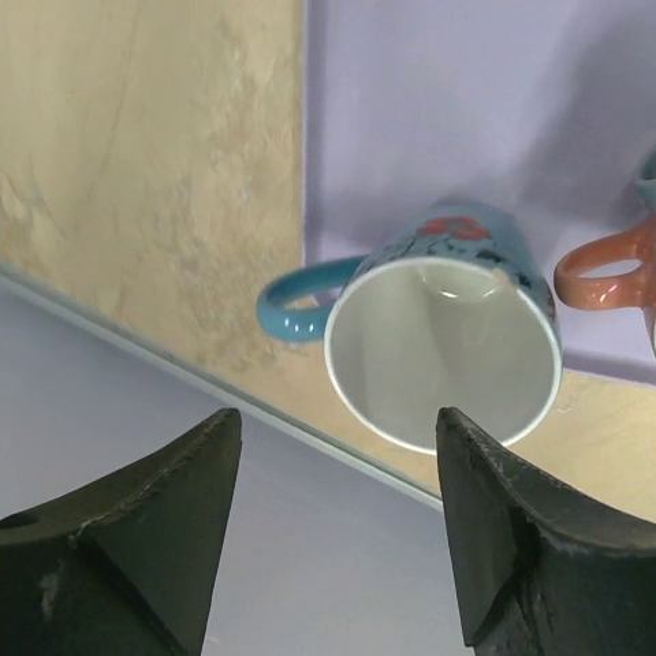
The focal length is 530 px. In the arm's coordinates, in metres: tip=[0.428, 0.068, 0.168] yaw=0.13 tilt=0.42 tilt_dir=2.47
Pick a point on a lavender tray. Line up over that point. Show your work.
Lavender tray: pixel (520, 105)
Going straight down, the gripper lands at: (436, 238)
Gap right in the image ≈ 0.032 m
Gap up in the image ≈ 0.065 m
Image right, in the arm's axes = (cos(yaw), sin(yaw)) = (cos(0.13), sin(0.13)) = (0.992, 0.130)
Image up, in the arm's axes = (-sin(yaw), cos(yaw)) = (-0.130, 0.992)
Move = gap right · image right + gap up · image up = 0.032 · (0.992, 0.130) + 0.065 · (-0.130, 0.992) = (0.023, 0.069) m
Goal = tip + move = (0.428, 0.068) + (0.023, 0.069) = (0.451, 0.137) m
Distance to move = √(0.023² + 0.069²) = 0.073 m
Lined up before the move (within 0.02 m)? 0.073 ≥ 0.02, so no
